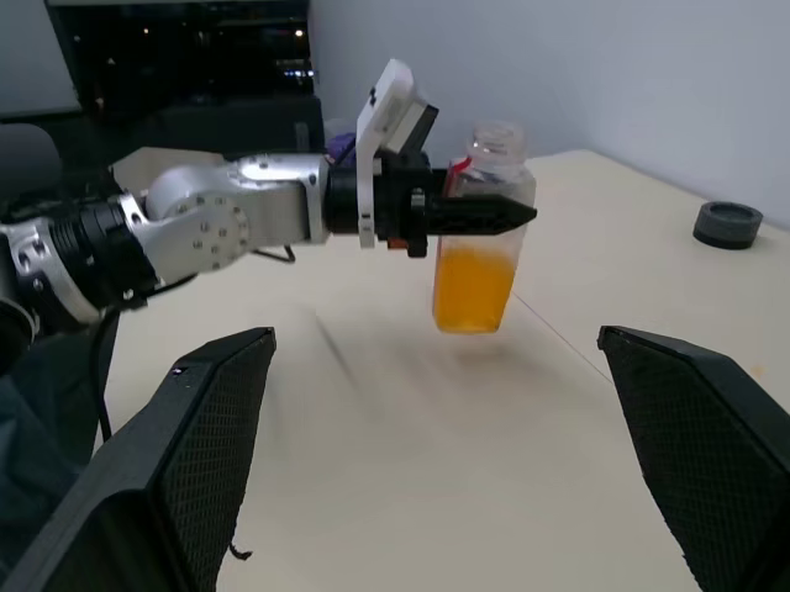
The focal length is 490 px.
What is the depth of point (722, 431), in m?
0.066
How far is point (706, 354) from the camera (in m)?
0.077
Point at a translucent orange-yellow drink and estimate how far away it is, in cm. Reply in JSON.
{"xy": [473, 286], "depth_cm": 34.7}
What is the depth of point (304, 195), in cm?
29.8
